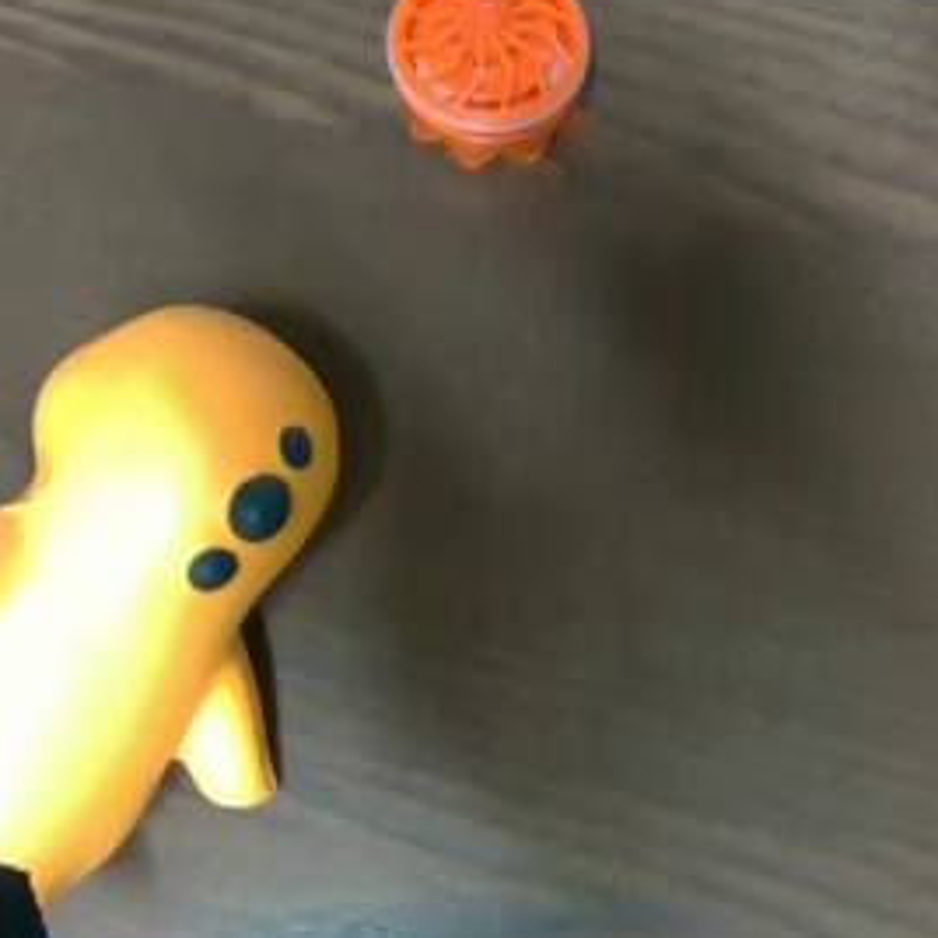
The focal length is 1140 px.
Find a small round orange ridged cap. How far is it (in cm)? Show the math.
Position in the image: (491, 22)
Endpoints: (394, 74), (588, 42)
Size in the image = sqrt((588 - 394)^2 + (74 - 42)^2) = 197 px
Real size ≈ 5.0 cm
Depth = focal length * real size / size in the image = 1140 * 5.0 / 197 = 28.9 cm
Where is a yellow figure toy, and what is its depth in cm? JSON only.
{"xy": [54, 670], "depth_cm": 21.2}
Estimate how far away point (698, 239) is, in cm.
30.6
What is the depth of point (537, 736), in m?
0.27
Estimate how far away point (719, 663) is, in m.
0.28
